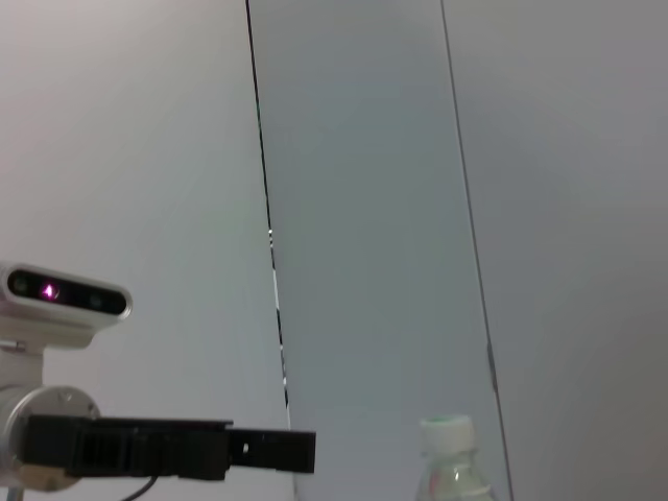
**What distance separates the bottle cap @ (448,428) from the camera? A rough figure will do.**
The bottle cap @ (448,428) is at a depth of 37 centimeters.

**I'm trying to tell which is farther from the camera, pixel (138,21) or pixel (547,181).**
Of pixel (138,21) and pixel (547,181), the one with the larger depth is pixel (138,21).

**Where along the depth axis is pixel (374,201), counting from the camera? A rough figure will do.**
Pixel (374,201) is at a depth of 79 centimeters.

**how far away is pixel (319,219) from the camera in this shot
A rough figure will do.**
From the lens, pixel (319,219) is about 89 centimeters away.

